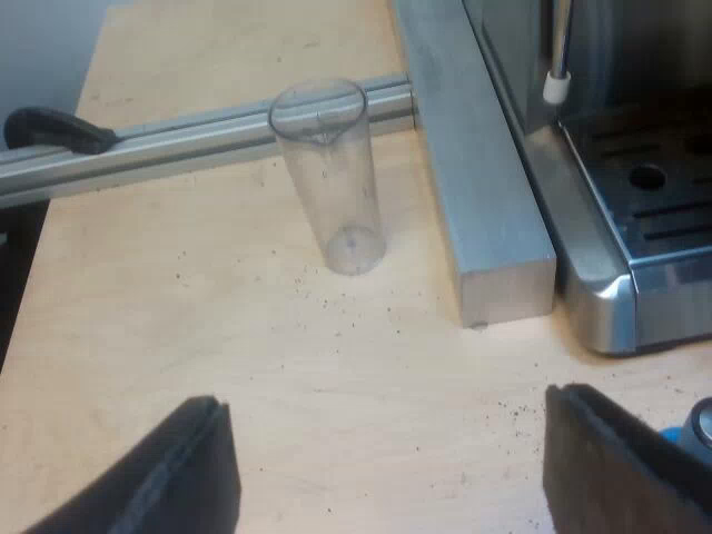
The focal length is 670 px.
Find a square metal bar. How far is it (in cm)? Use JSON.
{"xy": [478, 200], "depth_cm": 38.0}
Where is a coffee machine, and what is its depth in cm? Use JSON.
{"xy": [645, 189], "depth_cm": 36.6}
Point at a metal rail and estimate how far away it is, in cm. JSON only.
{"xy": [167, 145], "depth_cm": 49.6}
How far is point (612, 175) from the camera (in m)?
0.373
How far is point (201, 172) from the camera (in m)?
0.508
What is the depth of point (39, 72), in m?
0.773
